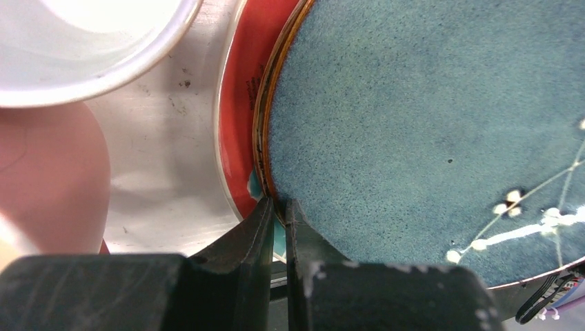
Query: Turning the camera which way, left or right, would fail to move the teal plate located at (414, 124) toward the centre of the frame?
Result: Left
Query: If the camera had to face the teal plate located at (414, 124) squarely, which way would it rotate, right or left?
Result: Right
